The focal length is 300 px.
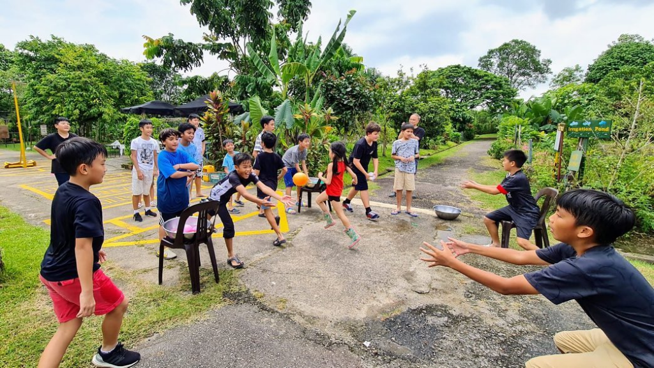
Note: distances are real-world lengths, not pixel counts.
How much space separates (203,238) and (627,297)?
3.35 meters

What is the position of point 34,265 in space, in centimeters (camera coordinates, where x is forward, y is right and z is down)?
(373, -363, 101)

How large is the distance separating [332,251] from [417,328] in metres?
1.86

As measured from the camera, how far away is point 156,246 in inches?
177

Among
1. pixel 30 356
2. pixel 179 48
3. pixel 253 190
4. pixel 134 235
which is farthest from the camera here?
pixel 179 48

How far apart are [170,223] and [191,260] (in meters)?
0.61

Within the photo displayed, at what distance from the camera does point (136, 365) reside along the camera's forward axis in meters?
2.25

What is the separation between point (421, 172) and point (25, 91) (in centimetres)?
2388

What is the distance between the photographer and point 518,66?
43500 millimetres

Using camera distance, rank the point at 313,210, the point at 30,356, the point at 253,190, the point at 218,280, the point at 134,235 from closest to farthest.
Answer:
1. the point at 30,356
2. the point at 218,280
3. the point at 134,235
4. the point at 313,210
5. the point at 253,190

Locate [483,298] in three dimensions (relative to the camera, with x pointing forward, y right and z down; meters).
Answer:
(3.22, 1.67, 1.22)

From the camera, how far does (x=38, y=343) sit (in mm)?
2455

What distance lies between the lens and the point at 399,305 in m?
3.07

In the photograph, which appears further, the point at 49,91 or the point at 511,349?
the point at 49,91

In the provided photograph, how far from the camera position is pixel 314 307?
3021mm

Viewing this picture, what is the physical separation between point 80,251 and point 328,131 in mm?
8635

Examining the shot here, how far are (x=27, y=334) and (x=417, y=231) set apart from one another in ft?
16.3

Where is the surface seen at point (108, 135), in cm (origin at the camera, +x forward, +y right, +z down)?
(2344, -1706, -376)

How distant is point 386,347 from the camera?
8.12 ft

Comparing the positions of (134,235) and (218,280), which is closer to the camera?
(218,280)

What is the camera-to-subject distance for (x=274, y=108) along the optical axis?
12.2 metres

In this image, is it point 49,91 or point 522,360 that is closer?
point 522,360

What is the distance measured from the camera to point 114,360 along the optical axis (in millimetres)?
2205
